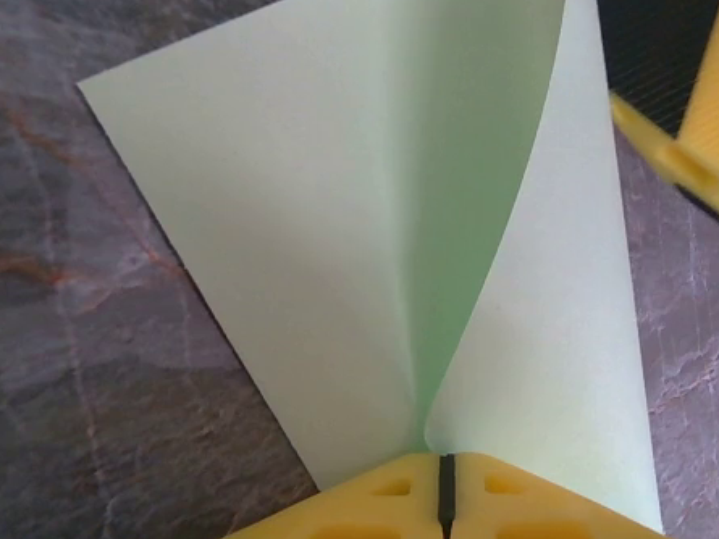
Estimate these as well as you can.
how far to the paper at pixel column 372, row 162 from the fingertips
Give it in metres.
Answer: 0.049 metres
